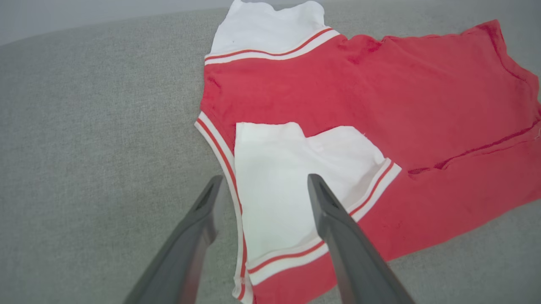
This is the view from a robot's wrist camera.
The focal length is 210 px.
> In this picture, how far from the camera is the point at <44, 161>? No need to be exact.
The point at <44, 161> sits about 19 cm away.
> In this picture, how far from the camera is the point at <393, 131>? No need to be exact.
The point at <393, 131> sits about 23 cm away.
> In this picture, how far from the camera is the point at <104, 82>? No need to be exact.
The point at <104, 82> sits about 22 cm away.
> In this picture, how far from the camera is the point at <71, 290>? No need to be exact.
The point at <71, 290> sits about 16 cm away.
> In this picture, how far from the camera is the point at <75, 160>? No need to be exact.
The point at <75, 160> sits about 19 cm away.
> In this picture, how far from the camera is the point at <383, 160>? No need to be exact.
The point at <383, 160> sits about 20 cm away.
